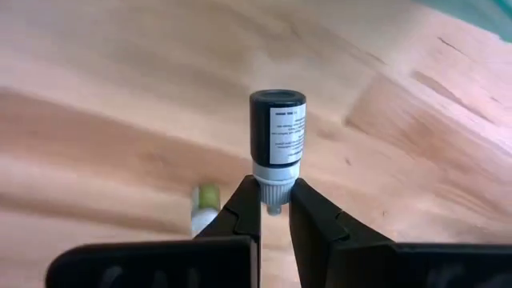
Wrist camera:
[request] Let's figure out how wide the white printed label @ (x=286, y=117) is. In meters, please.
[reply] 0.012 meters
